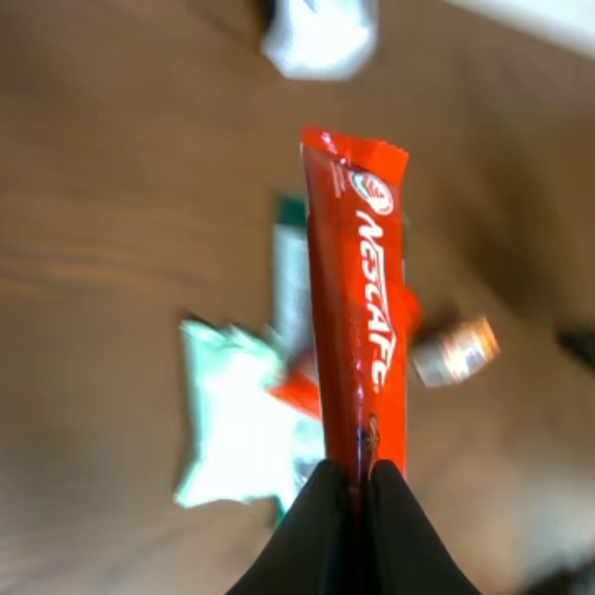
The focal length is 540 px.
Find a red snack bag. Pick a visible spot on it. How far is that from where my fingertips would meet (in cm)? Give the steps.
Where the fingertips would meet: at (344, 488), depth ~ 9.5 cm
Red snack bag: at (354, 166), depth ~ 9.7 cm
Ahead = object depth - fingertip depth = 9.7 - 9.5 = 0.2 cm
Right of the fingertips ~ 0.2 cm
Down from the fingertips ~ -5.8 cm
Distance = sqrt(ahead**2 + right**2 + down**2) = sqrt(0.2**2 + 0.2**2 + (-5.8)**2) = 5.8 cm
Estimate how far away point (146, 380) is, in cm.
40.5
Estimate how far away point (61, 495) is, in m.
0.363
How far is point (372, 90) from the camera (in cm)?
58.0
